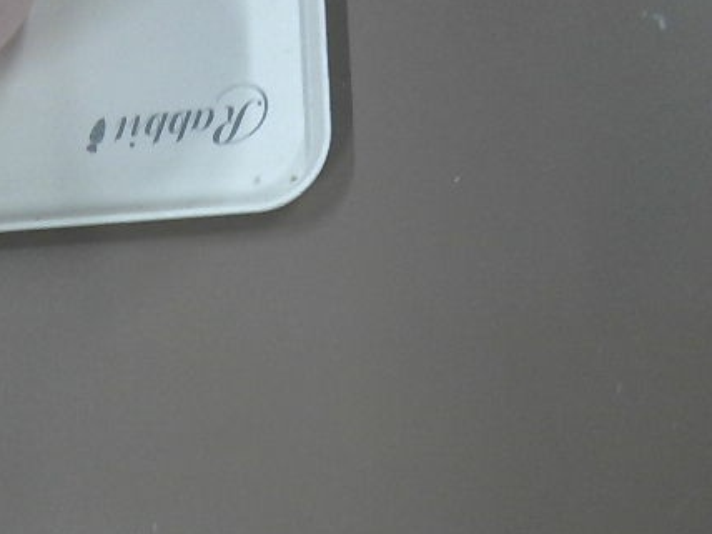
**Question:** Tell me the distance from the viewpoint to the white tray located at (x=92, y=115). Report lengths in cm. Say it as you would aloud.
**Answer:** Thirty-seven centimetres.

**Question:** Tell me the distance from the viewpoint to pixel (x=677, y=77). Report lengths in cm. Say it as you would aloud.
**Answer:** Thirty-six centimetres.

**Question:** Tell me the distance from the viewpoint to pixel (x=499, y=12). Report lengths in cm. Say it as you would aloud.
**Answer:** Thirty-seven centimetres.

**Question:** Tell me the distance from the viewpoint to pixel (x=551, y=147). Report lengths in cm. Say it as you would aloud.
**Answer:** Thirty-six centimetres.

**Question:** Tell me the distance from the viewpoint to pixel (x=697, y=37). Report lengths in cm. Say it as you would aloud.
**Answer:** Thirty-six centimetres.

